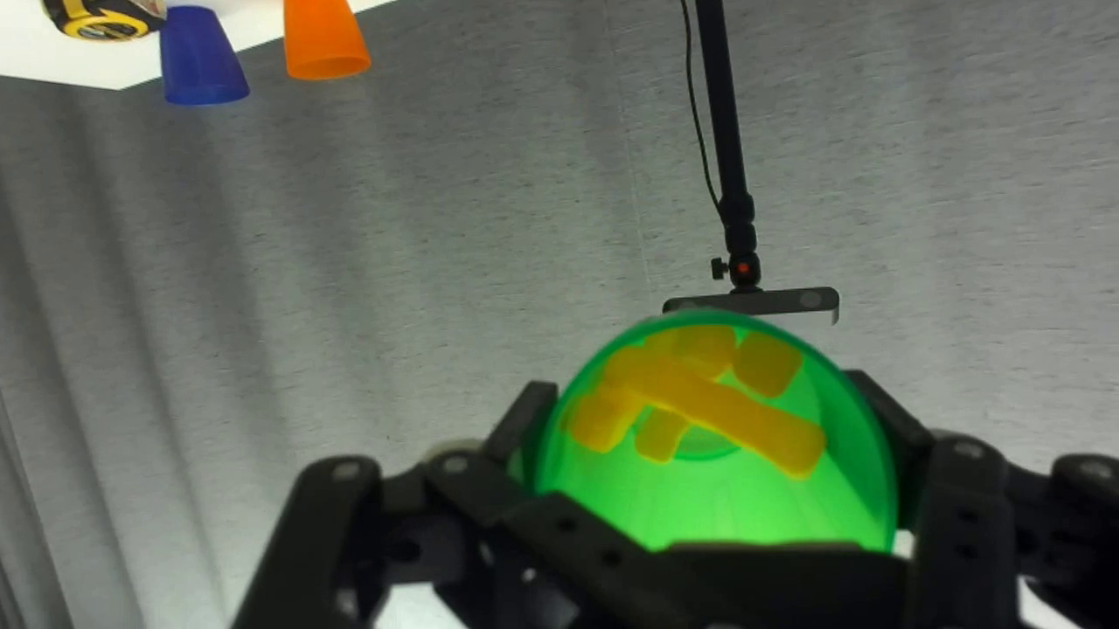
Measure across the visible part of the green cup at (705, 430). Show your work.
Actual size ≈ 7.7 cm
Endpoints: (546, 429), (882, 432)
Size in pixels = √((882 - 546)² + (432 - 429)²) = 336 px
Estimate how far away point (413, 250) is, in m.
1.300
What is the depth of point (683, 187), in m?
1.131
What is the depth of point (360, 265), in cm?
133.5
